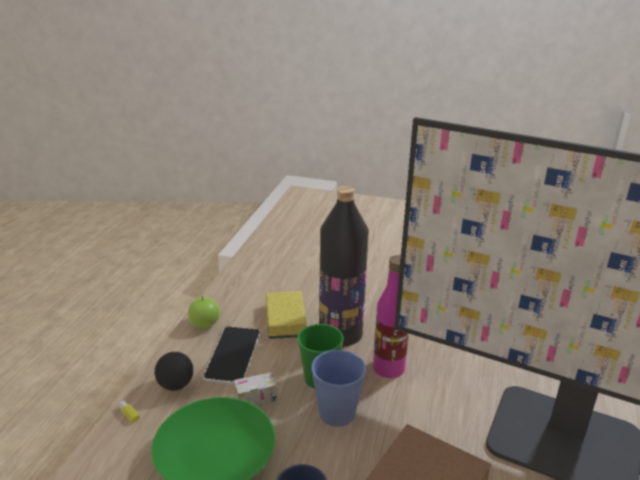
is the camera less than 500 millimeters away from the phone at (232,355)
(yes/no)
No.

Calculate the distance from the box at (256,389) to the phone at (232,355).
135 millimeters.

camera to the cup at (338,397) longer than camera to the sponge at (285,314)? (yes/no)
No.

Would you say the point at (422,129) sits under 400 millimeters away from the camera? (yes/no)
No.

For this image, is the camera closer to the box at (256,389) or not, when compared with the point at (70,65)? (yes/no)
Yes.

